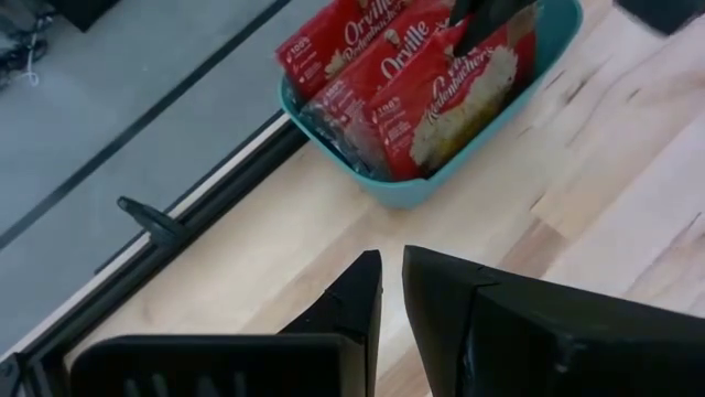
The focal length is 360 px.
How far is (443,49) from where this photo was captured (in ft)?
0.744

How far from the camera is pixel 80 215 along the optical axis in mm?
1446

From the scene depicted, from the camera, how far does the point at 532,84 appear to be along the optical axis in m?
0.259

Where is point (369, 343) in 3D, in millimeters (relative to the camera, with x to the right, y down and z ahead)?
(3, 26, 65)

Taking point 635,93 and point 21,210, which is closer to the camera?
point 635,93

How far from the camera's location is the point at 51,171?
1.566 m

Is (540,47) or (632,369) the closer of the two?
(632,369)

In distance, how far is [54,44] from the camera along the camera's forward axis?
1.910m

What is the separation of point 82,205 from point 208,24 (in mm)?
1004

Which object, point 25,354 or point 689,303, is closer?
point 689,303

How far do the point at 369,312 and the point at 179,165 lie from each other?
155.6cm

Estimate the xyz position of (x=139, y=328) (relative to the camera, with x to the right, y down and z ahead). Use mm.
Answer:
(-185, 107, 302)

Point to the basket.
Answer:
(419, 193)

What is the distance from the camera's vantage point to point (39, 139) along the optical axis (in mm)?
1657

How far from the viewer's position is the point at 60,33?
1932 mm

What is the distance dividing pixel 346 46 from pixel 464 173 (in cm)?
14.0

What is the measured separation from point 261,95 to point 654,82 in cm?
140.3

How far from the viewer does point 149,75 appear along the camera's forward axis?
5.481 ft
